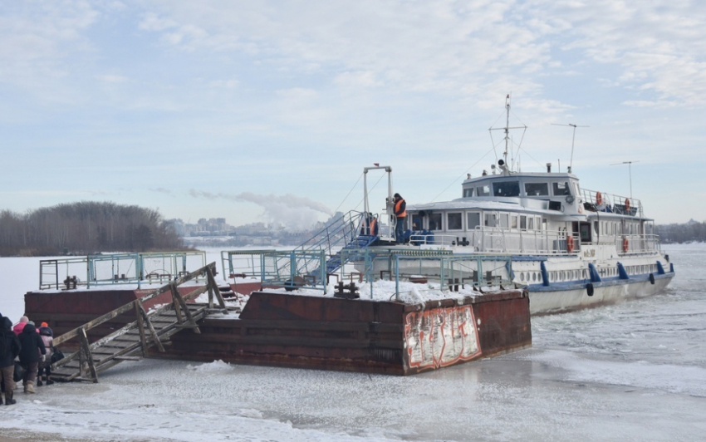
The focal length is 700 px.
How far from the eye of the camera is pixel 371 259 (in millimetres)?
15664

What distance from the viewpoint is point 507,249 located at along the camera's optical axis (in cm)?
2756

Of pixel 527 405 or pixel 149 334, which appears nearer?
pixel 527 405

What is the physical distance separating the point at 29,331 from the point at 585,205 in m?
27.6

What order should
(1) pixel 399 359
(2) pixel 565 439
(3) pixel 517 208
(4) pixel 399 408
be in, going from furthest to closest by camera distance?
(3) pixel 517 208 → (1) pixel 399 359 → (4) pixel 399 408 → (2) pixel 565 439

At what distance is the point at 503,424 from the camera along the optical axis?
10.5m

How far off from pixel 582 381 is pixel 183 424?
785 centimetres

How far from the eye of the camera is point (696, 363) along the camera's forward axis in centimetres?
1623

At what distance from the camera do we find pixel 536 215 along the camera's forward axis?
3011 cm

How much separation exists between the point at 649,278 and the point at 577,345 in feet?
66.7

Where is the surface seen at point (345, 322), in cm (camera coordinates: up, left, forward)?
(-207, 14, 1430)

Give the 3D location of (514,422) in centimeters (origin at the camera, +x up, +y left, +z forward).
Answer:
(-304, -244, 1059)

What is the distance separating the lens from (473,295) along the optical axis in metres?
16.1

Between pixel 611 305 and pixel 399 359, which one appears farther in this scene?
pixel 611 305

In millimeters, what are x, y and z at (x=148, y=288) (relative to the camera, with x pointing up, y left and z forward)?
(-1785, 5399, 18500)

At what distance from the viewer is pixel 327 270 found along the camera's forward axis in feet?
65.4

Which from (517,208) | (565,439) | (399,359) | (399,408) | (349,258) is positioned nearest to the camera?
(565,439)

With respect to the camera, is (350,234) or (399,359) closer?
(399,359)

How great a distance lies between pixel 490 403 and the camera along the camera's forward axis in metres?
11.9

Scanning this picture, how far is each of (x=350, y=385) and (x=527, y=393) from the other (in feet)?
10.7

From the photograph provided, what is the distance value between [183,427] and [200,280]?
35.1ft

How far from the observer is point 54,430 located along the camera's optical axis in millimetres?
9789

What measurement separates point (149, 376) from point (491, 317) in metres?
7.85
